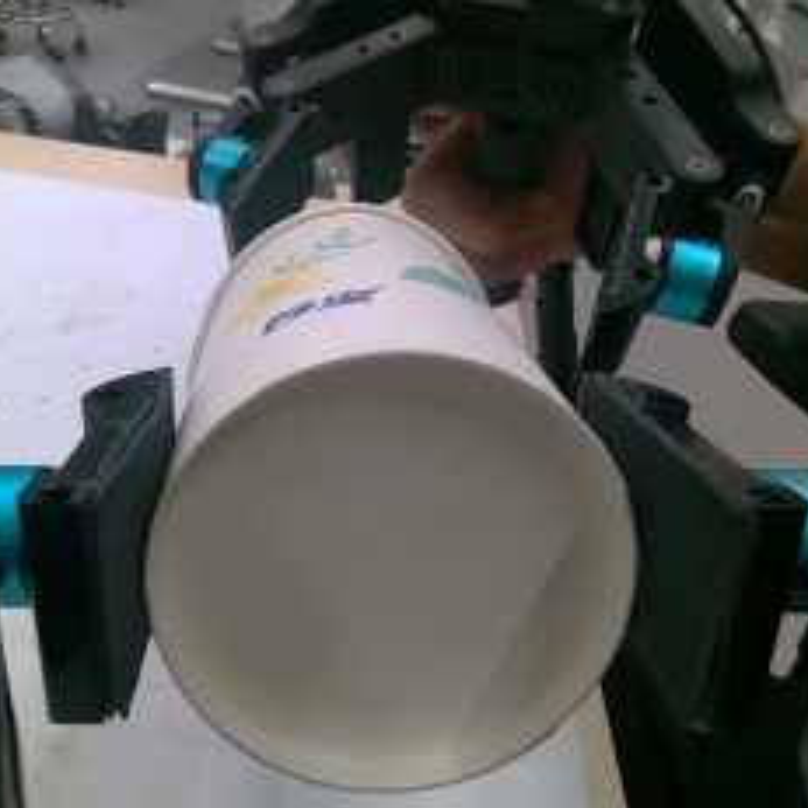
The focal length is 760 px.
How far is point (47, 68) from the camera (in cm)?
186.6
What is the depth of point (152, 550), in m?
0.082
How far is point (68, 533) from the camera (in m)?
0.074
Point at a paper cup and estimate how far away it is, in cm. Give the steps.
Position in the image: (393, 554)
Edges: (177, 454), (633, 565)
Size in the image = sqrt((633 - 177)^2 + (565 - 454)^2) = 469 px
Actual size ≈ 5.0 cm
Depth = focal length * actual size / size in the image = 760 * 5.0 / 469 = 8.1 cm
